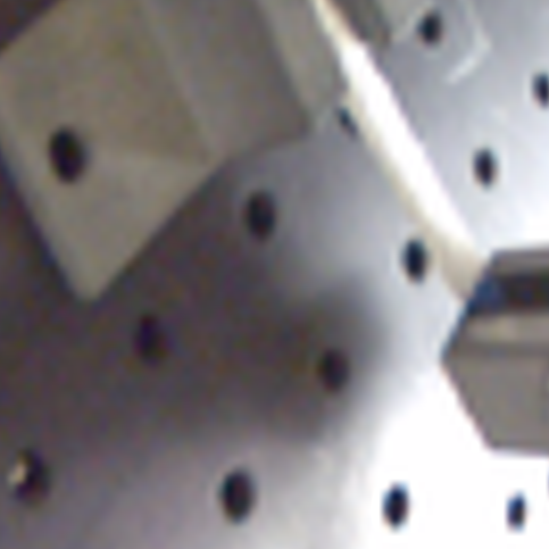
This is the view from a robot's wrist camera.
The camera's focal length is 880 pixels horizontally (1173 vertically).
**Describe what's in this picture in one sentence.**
A blurry close-up of a grey surface with a grid of dark holes, with a beige angular piece at the upper left, a pale cord-like strip at the upper right and a grey angular block at the right edge.

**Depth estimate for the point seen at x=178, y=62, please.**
about 12.9 cm

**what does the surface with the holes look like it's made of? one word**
Metal

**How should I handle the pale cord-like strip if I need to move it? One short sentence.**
Grip it gently and move it slowly, without yanking or kinking it.

